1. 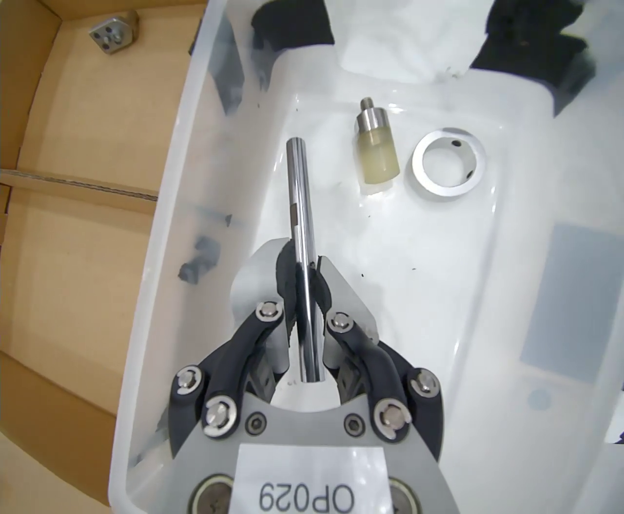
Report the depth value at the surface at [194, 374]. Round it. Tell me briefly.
Approximately 7 centimetres.
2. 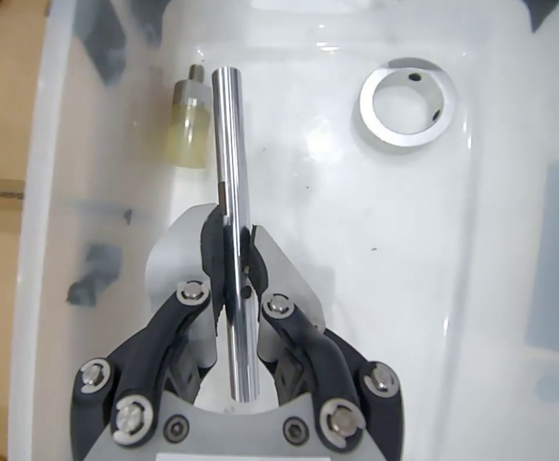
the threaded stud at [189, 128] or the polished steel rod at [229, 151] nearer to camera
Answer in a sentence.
The nearer one is the polished steel rod.
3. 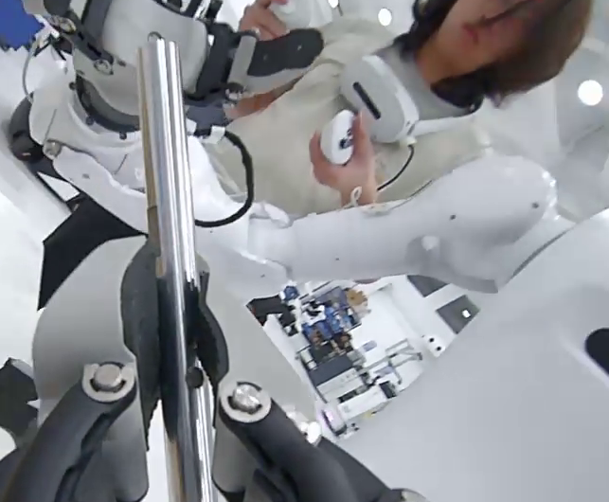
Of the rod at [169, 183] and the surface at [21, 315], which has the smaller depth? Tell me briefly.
Closer: the rod at [169, 183]
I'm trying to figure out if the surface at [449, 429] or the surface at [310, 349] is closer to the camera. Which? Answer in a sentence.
That's the surface at [449, 429].
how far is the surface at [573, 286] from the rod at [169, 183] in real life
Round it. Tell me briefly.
Roughly 34 centimetres in a straight line.
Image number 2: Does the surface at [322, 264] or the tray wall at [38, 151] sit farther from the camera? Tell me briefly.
Farther: the surface at [322, 264]
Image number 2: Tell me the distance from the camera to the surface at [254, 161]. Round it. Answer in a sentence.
Its depth is about 17 centimetres.
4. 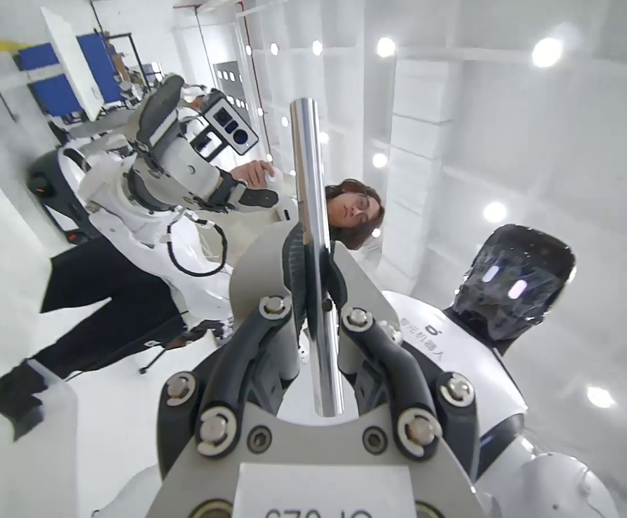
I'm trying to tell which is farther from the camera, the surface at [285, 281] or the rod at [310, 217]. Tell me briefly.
The rod at [310, 217], by depth.
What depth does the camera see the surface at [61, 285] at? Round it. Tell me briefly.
Estimated at 77 centimetres.
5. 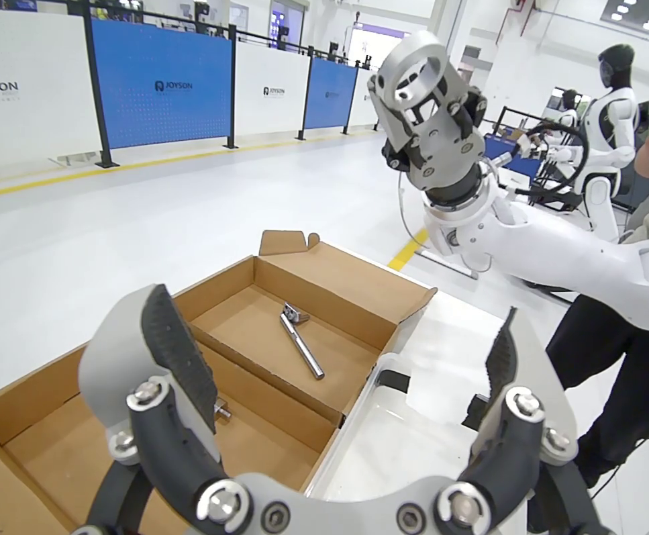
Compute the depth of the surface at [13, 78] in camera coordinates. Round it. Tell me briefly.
Depth: 208 centimetres.
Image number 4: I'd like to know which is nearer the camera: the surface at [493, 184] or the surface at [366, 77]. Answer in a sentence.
The surface at [493, 184] is the nearer one.
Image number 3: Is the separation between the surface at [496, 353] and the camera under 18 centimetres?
no
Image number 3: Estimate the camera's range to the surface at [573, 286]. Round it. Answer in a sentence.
I'd say 37 centimetres.
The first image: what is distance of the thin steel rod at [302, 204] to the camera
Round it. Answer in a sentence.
That's 13 centimetres.
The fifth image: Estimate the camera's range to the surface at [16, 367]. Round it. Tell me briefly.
113 centimetres or so.
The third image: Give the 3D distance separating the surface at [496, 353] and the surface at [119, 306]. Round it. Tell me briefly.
Estimated: 35 centimetres.
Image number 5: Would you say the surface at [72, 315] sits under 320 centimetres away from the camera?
yes
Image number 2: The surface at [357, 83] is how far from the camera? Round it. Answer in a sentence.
The depth is 17 centimetres.
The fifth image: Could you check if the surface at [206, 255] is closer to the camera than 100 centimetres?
no
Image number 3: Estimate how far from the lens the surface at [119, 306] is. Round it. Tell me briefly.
9 centimetres from the camera.
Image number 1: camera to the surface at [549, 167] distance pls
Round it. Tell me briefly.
About 16 centimetres.
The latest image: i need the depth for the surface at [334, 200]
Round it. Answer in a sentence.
I'd estimate 292 centimetres.
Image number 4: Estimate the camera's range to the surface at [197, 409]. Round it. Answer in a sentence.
That's 7 centimetres.
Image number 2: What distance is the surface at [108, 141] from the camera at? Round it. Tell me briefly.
Roughly 12 centimetres.
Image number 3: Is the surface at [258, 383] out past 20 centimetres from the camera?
no
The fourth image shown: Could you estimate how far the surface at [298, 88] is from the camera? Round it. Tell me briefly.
Looks like 547 centimetres.
